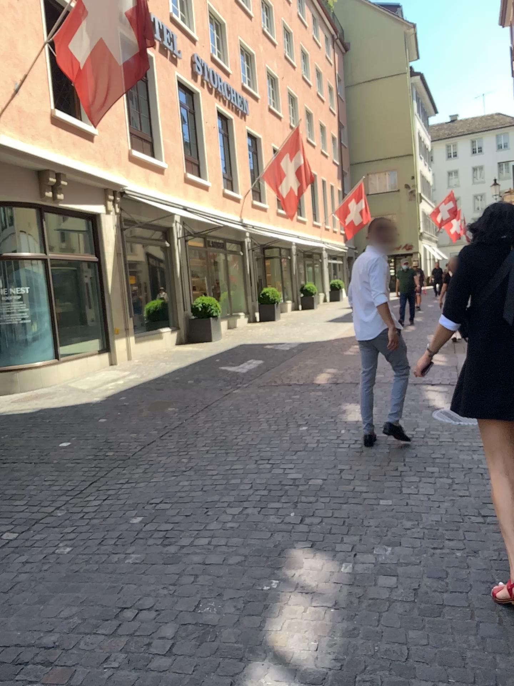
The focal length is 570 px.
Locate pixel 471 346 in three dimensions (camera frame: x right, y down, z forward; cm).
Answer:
(90, 2, 242)

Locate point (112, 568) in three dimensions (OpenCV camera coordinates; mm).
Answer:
(-726, 1132, 2861)

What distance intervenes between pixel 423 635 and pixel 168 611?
1.03 meters

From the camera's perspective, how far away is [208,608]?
7.87 ft

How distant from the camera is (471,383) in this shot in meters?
2.41

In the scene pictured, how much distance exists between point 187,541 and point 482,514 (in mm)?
1617

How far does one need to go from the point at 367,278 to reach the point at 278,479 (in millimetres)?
1601

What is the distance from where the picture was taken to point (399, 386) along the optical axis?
14.4 ft

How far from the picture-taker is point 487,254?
243 cm

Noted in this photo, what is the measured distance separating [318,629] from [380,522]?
3.36ft

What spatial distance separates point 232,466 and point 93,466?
1216 millimetres

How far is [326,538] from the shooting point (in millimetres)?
2969

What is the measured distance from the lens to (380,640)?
213 cm

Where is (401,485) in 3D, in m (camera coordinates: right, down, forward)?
(0.91, 0.92, 3.65)

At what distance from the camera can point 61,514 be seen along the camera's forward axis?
145 inches

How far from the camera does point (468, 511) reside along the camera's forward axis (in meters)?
3.19

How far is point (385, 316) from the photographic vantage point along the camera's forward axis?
437cm
